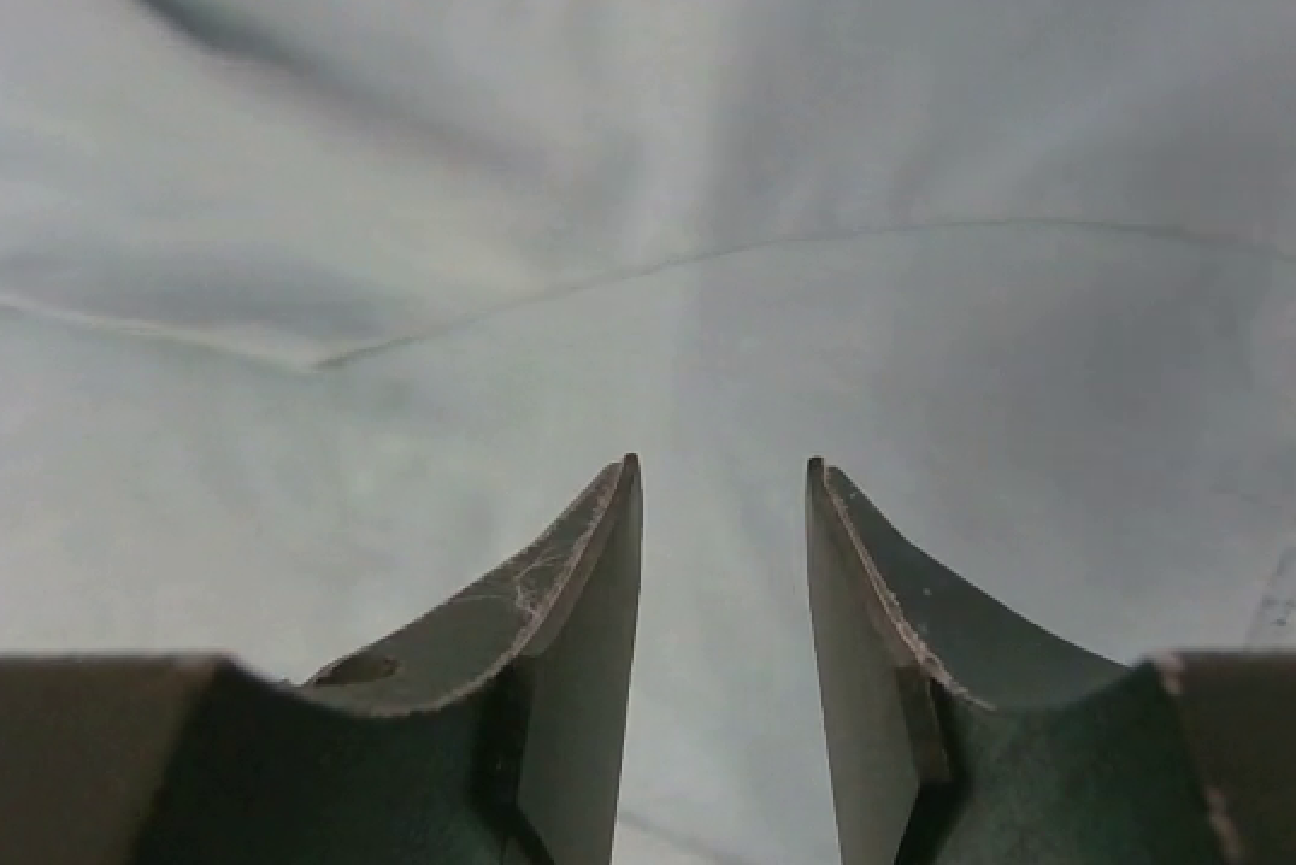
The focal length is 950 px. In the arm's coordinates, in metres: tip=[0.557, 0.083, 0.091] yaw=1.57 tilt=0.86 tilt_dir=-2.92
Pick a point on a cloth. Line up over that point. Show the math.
Cloth: pixel (1061, 208)
Where the gripper would land: (799, 433)
Error right in the picture ≈ 0.058 m
Error up in the picture ≈ 0.050 m
Picture right, in the arm's axes = (cos(yaw), sin(yaw)) = (cos(1.57), sin(1.57)) = (0.001, 1.000)
Picture up, in the arm's axes = (-sin(yaw), cos(yaw)) = (-1.000, 0.001)
Move = error right × picture right + error up × picture up = 0.058 × (0.001, 1.000) + 0.050 × (-1.000, 0.001) = (-0.050, 0.058) m
Goal = tip + move = (0.557, 0.083) + (-0.050, 0.058) = (0.507, 0.141) m
Distance to move = √((-0.050)² + 0.058²) = 0.077 m
Lined up before the move (within 0.02 m)? 0.077 ≥ 0.02, so no
